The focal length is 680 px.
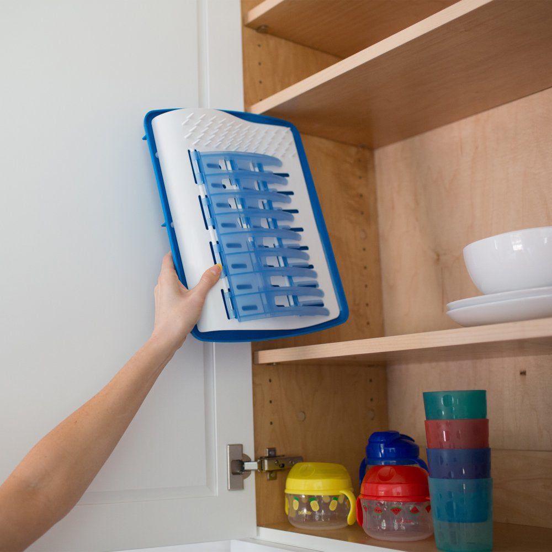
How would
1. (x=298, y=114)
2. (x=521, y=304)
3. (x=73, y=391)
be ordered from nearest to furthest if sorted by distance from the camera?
1. (x=521, y=304)
2. (x=73, y=391)
3. (x=298, y=114)

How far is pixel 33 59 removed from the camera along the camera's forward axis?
3.52ft

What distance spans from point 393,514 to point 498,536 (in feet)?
0.52

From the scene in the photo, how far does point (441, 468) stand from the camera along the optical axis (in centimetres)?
91

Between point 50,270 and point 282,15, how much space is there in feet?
2.22

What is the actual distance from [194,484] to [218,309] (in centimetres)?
30

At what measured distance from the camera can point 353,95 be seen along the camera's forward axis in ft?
3.96

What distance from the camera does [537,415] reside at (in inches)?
45.4

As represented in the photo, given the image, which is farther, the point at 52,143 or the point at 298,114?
the point at 298,114

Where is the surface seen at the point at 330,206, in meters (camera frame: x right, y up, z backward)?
(0.11, 0.14, -1.38)

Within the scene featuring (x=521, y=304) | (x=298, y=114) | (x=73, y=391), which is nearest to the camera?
(x=521, y=304)

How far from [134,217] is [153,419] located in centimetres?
33

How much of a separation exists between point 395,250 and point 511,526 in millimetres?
580

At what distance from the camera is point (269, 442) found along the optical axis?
122cm

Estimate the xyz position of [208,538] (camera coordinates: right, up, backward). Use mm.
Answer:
(-111, -431, -1109)

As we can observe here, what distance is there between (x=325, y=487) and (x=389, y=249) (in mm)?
553

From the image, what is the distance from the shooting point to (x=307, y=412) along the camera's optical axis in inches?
50.3

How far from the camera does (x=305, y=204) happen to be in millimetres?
1203

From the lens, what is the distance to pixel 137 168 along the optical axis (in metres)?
1.15

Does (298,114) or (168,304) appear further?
(298,114)

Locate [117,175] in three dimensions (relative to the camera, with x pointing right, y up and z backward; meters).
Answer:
(-0.26, 0.17, -1.13)

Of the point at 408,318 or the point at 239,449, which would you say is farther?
the point at 408,318

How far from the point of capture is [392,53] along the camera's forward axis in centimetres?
106
